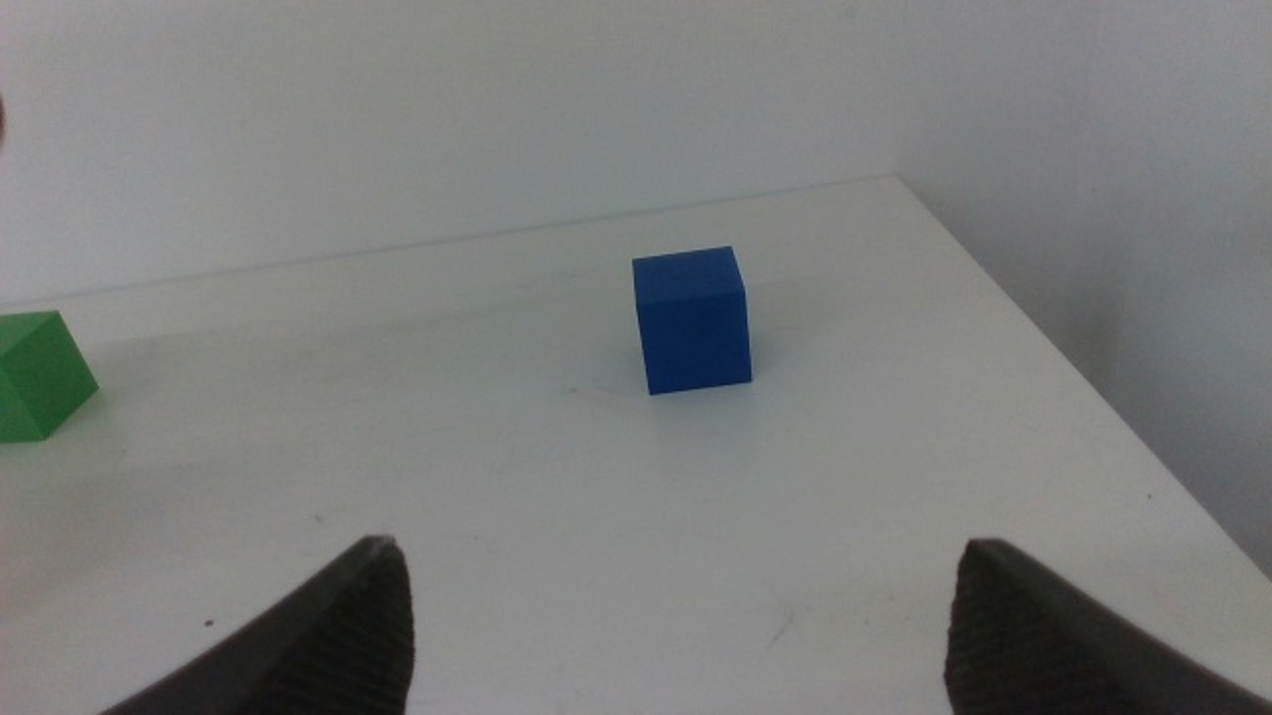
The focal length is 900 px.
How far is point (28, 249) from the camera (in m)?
0.632
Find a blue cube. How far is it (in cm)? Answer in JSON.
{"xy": [692, 320], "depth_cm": 41.4}
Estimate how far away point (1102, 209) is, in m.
0.617
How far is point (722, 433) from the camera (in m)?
0.406
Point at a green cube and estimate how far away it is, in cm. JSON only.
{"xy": [40, 378], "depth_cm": 47.0}
